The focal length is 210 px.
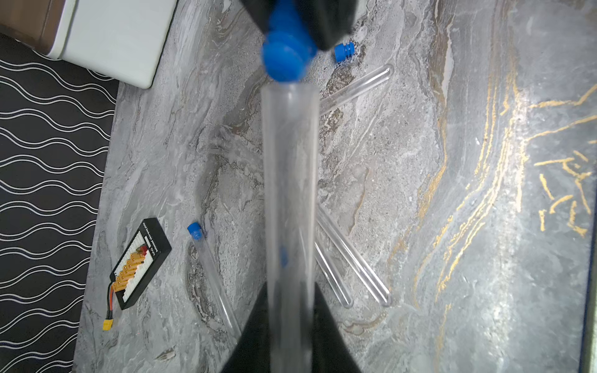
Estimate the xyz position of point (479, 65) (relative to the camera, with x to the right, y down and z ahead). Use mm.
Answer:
(159, -89, 180)

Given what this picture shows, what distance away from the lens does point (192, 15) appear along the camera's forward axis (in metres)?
0.370

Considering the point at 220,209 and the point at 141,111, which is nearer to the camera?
the point at 220,209

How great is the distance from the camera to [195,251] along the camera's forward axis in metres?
0.314

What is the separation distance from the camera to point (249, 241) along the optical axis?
0.271 metres

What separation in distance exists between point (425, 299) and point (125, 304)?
0.447 metres

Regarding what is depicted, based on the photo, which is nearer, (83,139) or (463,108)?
(463,108)

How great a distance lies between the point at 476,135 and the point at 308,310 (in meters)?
0.197

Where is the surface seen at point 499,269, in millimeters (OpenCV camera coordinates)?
(160, 69, 163)

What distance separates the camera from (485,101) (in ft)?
0.577

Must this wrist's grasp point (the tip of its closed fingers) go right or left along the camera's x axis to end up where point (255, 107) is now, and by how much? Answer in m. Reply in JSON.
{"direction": "left", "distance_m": 0.054}

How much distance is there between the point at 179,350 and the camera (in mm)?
310

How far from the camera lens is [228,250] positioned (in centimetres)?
28.5

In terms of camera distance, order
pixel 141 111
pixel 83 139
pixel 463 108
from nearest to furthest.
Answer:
pixel 463 108
pixel 141 111
pixel 83 139

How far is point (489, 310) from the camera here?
6.46 inches

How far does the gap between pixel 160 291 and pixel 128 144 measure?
283 millimetres

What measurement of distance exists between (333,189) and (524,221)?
0.496 feet

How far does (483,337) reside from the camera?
0.538 ft

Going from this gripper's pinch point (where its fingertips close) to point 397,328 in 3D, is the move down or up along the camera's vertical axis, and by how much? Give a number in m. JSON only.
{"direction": "down", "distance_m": 0.079}

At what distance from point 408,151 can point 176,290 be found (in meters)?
0.371

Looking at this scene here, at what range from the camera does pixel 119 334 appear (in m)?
0.382

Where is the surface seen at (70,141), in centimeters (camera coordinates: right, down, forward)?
(-47.6, -6.8, 44.3)

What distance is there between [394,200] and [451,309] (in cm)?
9.4

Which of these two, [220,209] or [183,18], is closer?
[220,209]

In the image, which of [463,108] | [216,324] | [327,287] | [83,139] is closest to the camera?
[463,108]

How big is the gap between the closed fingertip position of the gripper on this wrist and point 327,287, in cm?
14.5

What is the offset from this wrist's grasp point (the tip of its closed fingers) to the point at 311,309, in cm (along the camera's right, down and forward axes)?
(0.6, -0.6, -2.0)
